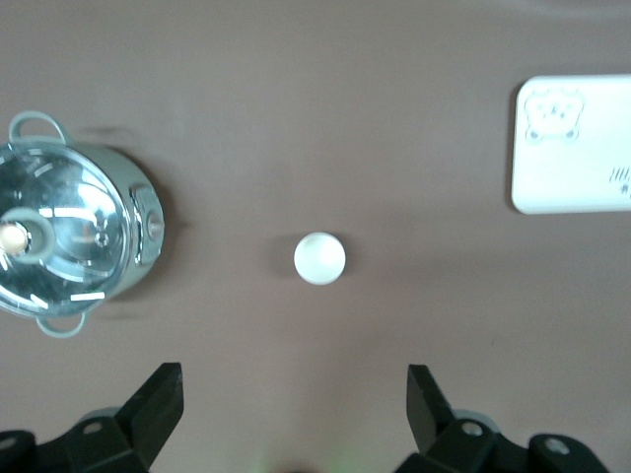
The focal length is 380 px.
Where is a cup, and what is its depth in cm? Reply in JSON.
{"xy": [319, 259], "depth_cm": 58.1}
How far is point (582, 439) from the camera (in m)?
0.75
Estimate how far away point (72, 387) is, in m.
0.69
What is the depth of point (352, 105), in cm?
62.7
